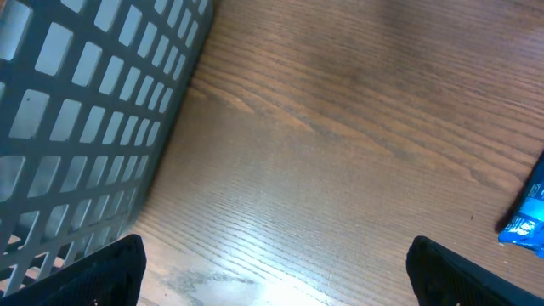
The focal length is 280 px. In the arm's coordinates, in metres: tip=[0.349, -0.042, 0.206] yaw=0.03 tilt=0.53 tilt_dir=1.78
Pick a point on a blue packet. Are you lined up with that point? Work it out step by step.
Blue packet: at (522, 233)
Spot straight below the gripper: (292, 196)
Error right in the image: about 0.224 m
Error up in the image: about -0.030 m
Image right, in the arm's axes = (cos(yaw), sin(yaw)) = (cos(0.03), sin(0.03)) = (1.000, 0.030)
Image up, in the arm's axes = (-sin(yaw), cos(yaw)) = (-0.030, 1.000)
Move = error right * image right + error up * image up = 0.224 * (1.000, 0.030) + (-0.030) * (-0.030, 1.000) = (0.225, -0.023) m
Target = tip + move = (0.349, -0.042) + (0.225, -0.023) = (0.574, -0.065) m
Distance to move = sqrt(0.225^2 + (-0.023)^2) = 0.226 m
Lined up (within 0.02 m)? 0.226 >= 0.02, so no
